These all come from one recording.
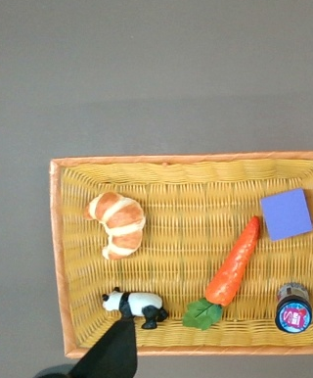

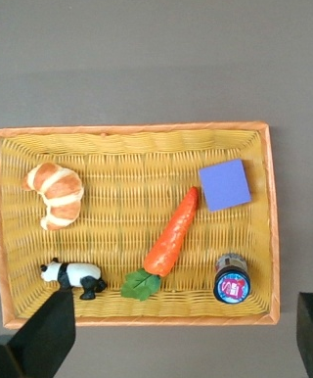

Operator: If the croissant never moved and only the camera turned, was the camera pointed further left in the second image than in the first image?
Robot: no
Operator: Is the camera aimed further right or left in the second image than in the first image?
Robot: right
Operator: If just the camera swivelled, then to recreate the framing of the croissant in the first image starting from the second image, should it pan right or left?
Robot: left
